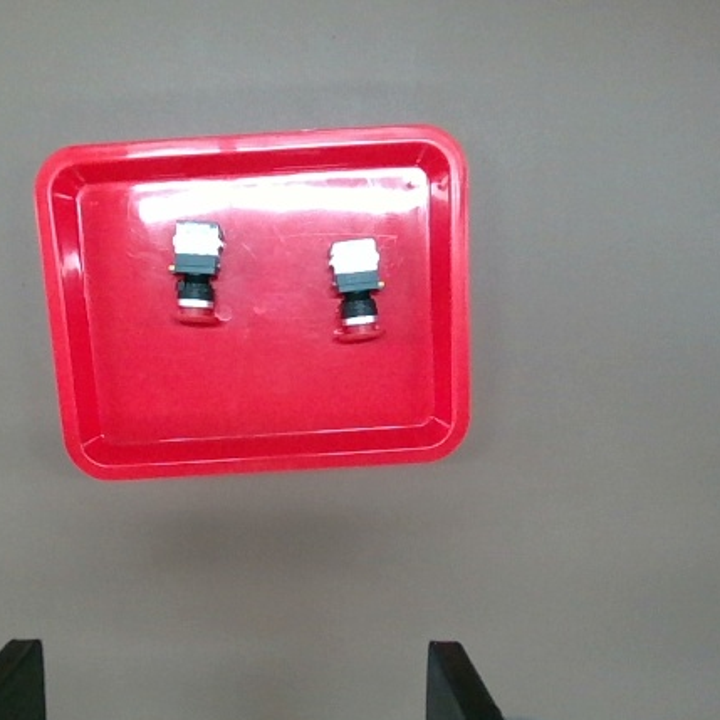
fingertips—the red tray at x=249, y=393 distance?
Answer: ~394mm
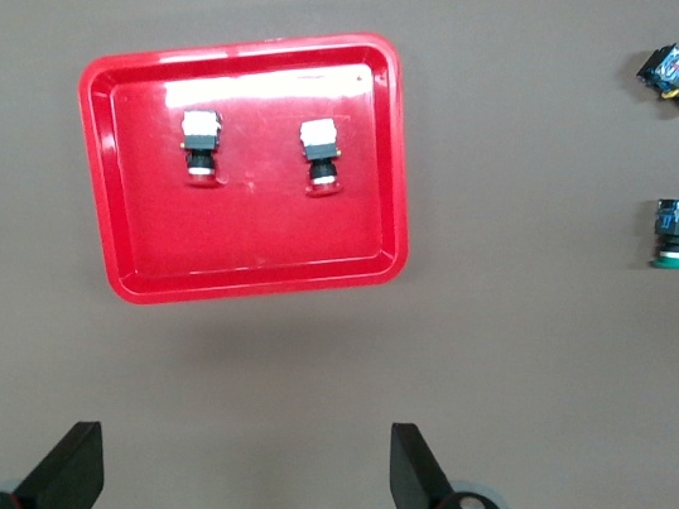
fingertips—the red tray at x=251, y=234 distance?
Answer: ~399mm
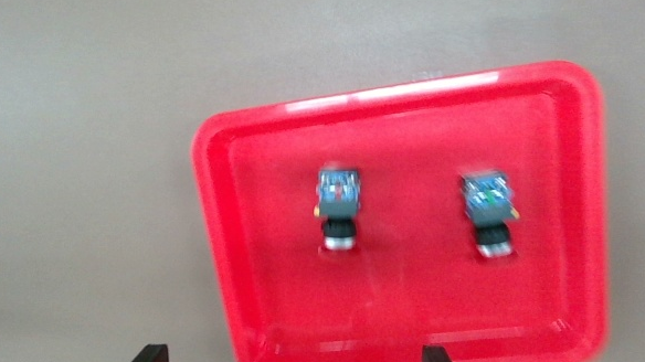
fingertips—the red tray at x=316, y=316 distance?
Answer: ~258mm
